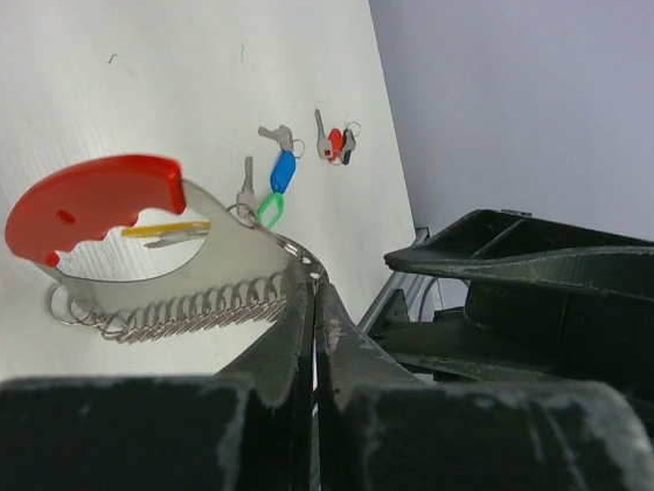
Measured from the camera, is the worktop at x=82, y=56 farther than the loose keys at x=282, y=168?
No.
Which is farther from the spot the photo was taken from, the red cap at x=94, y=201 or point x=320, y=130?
Point x=320, y=130.
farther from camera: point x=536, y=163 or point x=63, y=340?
Point x=536, y=163.
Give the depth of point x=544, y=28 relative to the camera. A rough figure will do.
25 inches.
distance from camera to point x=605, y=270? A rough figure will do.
7 inches.
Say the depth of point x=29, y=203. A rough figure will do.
6 inches.
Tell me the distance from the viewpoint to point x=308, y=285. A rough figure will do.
5 inches.
